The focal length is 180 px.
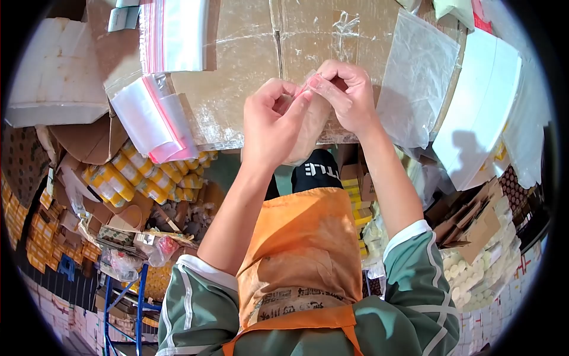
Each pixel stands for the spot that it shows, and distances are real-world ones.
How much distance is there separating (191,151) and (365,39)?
0.479 m

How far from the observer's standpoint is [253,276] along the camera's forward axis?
1.312 feet

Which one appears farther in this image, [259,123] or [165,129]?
[165,129]

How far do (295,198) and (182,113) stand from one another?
0.361 metres

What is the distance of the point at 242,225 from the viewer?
241mm

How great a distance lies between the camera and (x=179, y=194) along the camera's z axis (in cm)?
103.2

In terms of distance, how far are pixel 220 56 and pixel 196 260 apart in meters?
0.367

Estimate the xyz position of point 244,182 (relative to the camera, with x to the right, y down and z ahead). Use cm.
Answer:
(-4.1, 1.8, 21.6)

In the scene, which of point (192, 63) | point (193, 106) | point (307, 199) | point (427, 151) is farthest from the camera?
point (427, 151)

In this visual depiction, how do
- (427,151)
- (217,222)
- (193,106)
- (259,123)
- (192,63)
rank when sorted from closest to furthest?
(259,123) < (217,222) < (192,63) < (193,106) < (427,151)

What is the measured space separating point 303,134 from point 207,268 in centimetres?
25.6

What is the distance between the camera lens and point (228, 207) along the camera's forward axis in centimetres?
23.2

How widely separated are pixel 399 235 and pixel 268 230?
1.014 feet

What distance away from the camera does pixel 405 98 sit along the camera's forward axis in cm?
33.8

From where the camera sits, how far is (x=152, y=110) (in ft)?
1.107

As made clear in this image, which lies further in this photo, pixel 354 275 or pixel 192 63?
pixel 354 275

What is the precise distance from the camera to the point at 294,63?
309mm

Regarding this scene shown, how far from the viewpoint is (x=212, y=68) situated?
0.303 m

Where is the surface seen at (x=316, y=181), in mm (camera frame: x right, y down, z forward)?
(113, 39, 531)

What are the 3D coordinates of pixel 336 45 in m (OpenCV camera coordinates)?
(0.111, -0.233, 0.278)

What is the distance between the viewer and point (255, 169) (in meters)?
0.208

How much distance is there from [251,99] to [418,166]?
32.18 inches

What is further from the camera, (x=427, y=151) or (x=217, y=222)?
(x=427, y=151)
